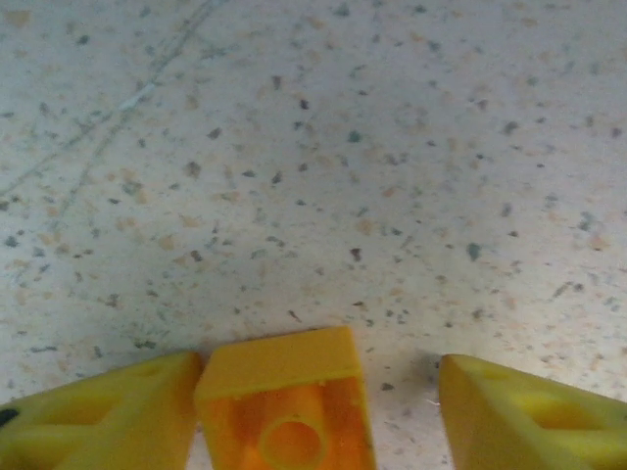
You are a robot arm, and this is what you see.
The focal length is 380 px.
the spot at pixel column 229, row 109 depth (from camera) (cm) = 8.1
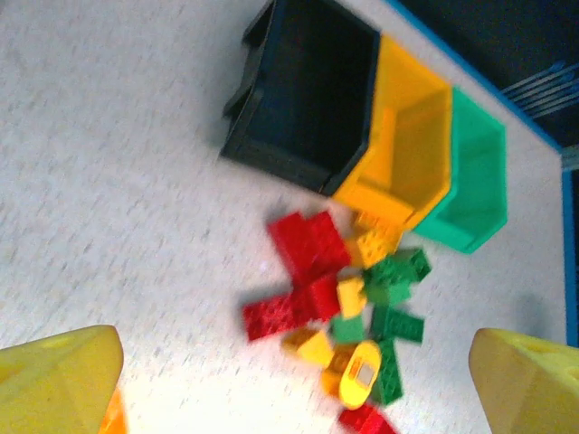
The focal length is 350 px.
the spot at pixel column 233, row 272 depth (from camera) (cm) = 32.3
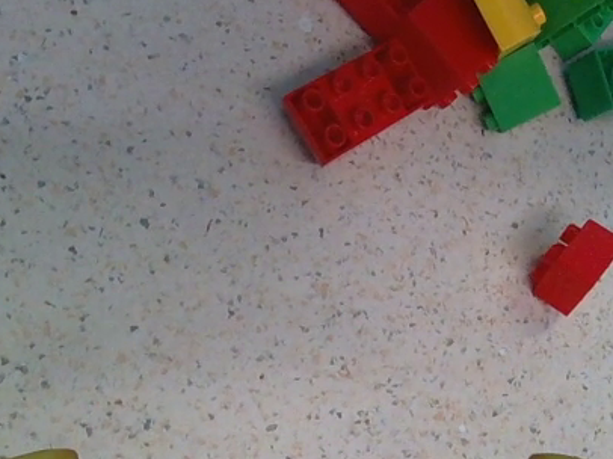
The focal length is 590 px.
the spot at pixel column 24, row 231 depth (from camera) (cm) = 20.5
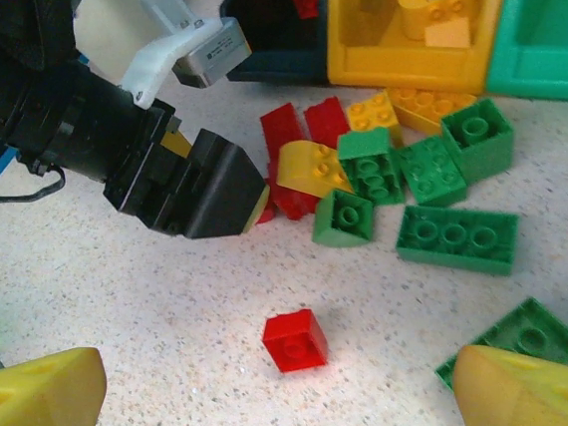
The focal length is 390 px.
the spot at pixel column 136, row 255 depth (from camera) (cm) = 37.2
